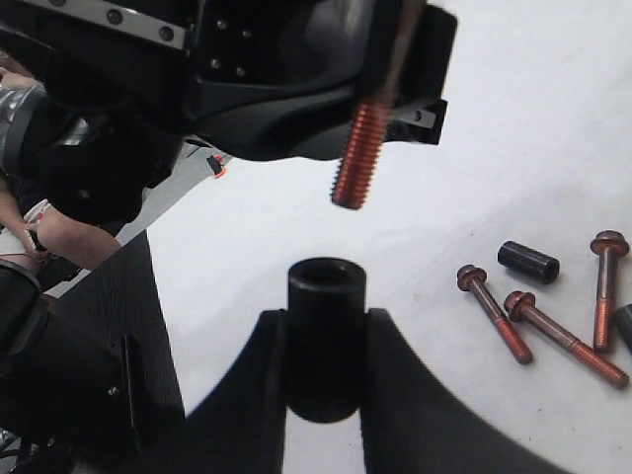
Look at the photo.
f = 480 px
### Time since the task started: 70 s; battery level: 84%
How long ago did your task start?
70 seconds ago

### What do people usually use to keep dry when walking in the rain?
An umbrella or a raincoat

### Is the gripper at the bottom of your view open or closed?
It is closed around a black cylindrical piece.

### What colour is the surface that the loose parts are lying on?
White or pale grey

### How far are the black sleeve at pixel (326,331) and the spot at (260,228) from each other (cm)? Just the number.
43.1

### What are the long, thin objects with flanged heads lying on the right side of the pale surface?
They are metal bolts with threaded ends.

